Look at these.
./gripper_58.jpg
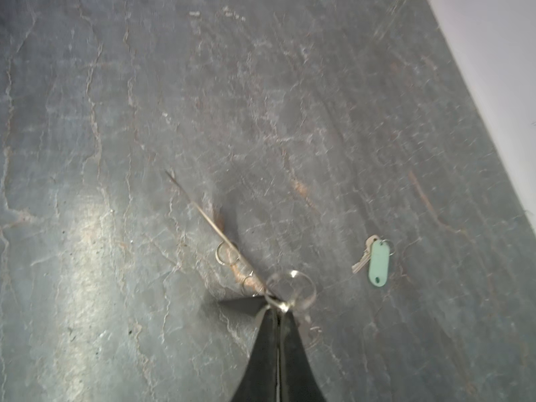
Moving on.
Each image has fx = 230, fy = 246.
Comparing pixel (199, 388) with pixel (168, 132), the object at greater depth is pixel (168, 132).
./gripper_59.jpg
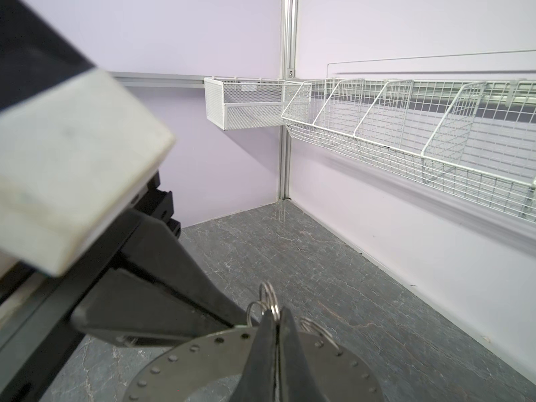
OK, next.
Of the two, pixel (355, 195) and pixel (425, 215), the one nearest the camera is pixel (425, 215).
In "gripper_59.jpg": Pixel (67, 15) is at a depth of 473 millimetres.
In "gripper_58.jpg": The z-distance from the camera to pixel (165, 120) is 257 millimetres.
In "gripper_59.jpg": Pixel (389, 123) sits 475 millimetres from the camera.
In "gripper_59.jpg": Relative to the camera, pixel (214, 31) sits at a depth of 609 millimetres.
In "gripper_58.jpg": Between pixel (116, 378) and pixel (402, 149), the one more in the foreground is pixel (116, 378).
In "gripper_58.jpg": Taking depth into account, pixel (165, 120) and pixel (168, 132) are 15 millimetres apart.
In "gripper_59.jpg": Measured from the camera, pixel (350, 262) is 562 millimetres away.
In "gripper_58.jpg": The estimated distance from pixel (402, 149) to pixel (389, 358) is 249 millimetres.
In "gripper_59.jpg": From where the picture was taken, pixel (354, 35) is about 507 millimetres away.
